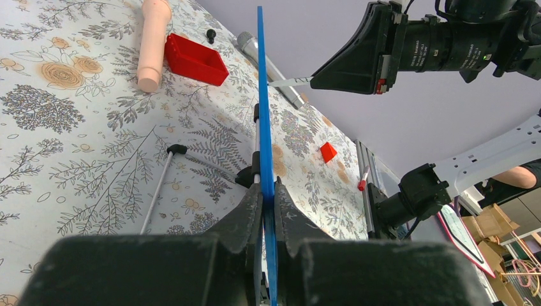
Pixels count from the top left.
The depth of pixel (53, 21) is 0.341 m.
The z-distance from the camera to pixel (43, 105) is 0.265 m.
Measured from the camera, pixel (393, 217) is 0.577 m away.
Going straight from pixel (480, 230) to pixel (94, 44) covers 3.489 m.
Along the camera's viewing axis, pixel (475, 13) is 0.279 m out.
